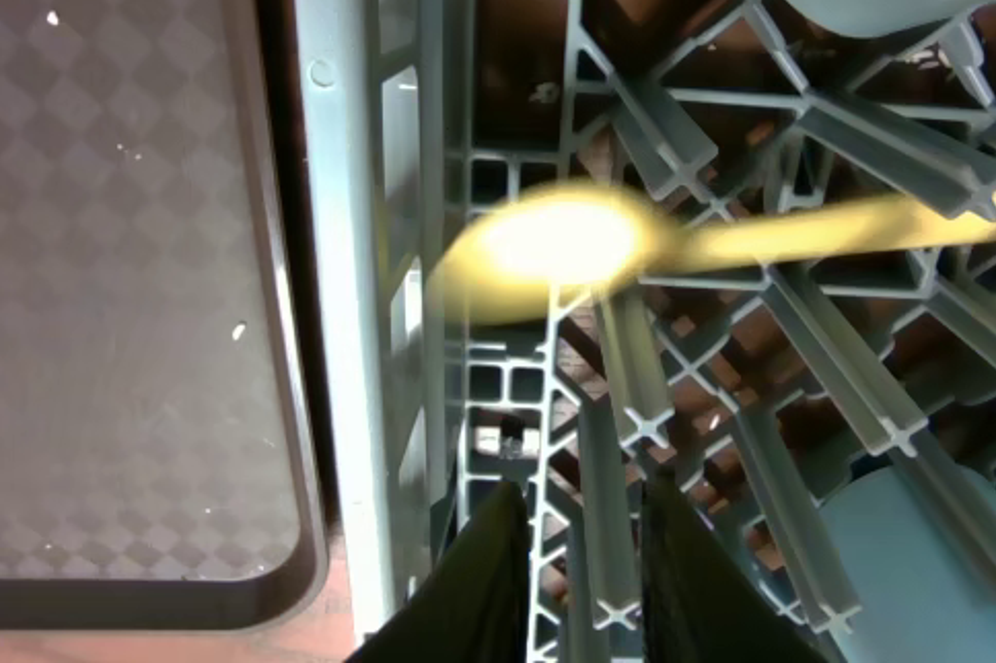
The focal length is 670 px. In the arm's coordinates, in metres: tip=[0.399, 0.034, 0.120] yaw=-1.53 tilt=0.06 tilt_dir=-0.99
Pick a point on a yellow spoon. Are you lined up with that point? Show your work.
Yellow spoon: pixel (583, 233)
Going straight down, the gripper lands at: (553, 298)
Gap right in the picture ≈ 0.008 m
Gap up in the picture ≈ 0.018 m
Picture right, in the arm's axes = (cos(yaw), sin(yaw)) = (cos(-1.53), sin(-1.53)) = (0.041, -0.999)
Picture up, in the arm's axes = (-sin(yaw), cos(yaw)) = (0.999, 0.041)
Move = gap right × picture right + gap up × picture up = 0.008 × (0.041, -0.999) + 0.018 × (0.999, 0.041) = (0.018, -0.007) m
Target = tip + move = (0.399, 0.034) + (0.018, -0.007) = (0.417, 0.027) m
Length of the move = √(0.018² + (-0.007)²) = 0.019 m
Lined up (within 0.02 m)? 0.019 < 0.02, so yes
